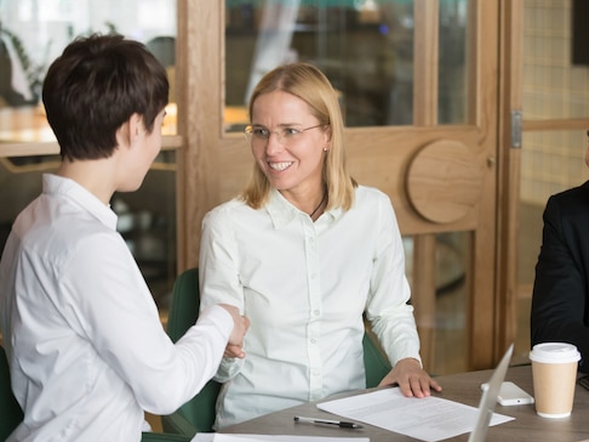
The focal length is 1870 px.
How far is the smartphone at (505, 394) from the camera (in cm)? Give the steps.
Edge pixels: (481, 384), (534, 402)
True span parallel to the image plane ~ 8.8 cm
Span in the image = sqrt((534 - 481)**2 + (402 - 384)**2) = 56 px
Depth = focal length * true span / span in the image = 1870 * 8.8 / 56 = 293.9 cm
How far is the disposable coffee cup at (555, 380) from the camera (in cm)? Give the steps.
Edge pixels: (555, 342), (555, 418)
True span parallel to the image plane ~ 11.6 cm
Span in the image = 418 - 342 = 76 px
Depth = focal length * true span / span in the image = 1870 * 11.6 / 76 = 285.4 cm
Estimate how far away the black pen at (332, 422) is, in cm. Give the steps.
Edge pixels: (293, 419), (363, 426)
True span parallel to the image plane ~ 10.7 cm
Span in the image = sqrt((363 - 293)**2 + (426 - 419)**2) = 70 px
Depth = focal length * true span / span in the image = 1870 * 10.7 / 70 = 285.8 cm
